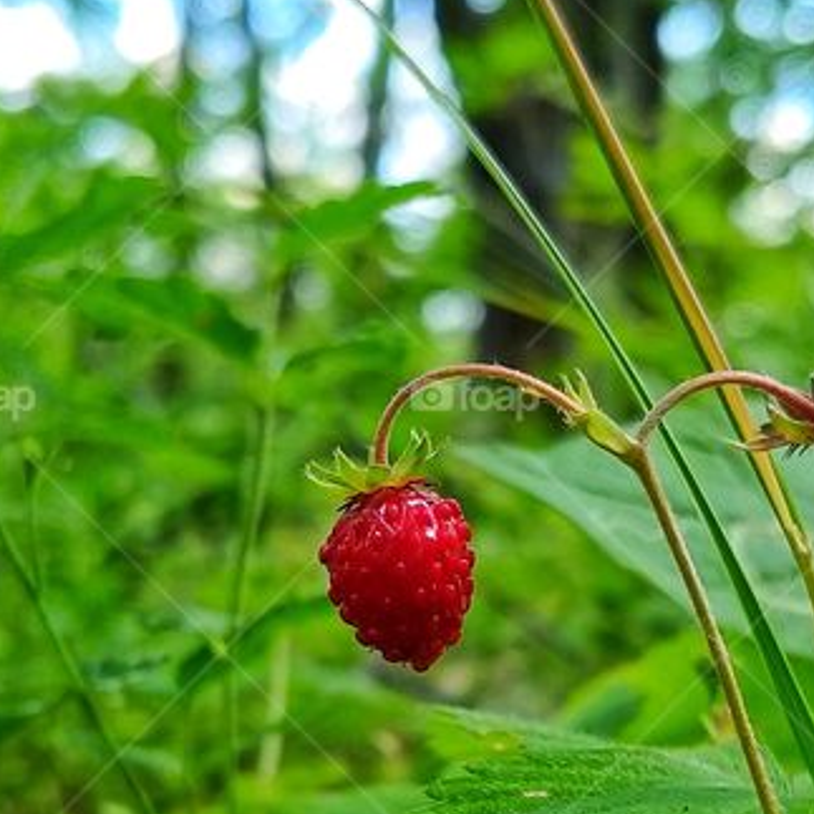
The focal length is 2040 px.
<question>Find the distance between the wild strawberry @ x=401, y=570 and the camera. (in m)</question>
<answer>0.145 meters</answer>
<question>What distance is the brown stem @ x=470, y=374 from the camera at (m)?</question>
<answer>0.129 meters</answer>
<question>How far are the brown stem @ x=470, y=374 and the wild strawberry @ x=401, y=570 from each other (m)?</question>
<answer>0.021 meters</answer>
